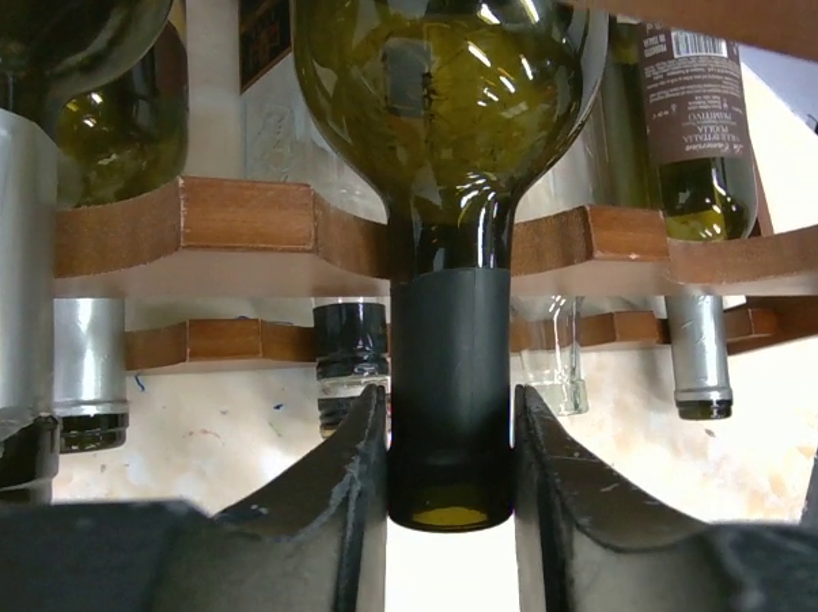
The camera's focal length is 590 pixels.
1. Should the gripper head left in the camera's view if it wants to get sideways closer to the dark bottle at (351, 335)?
yes
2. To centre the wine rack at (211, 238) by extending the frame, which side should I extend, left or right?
left
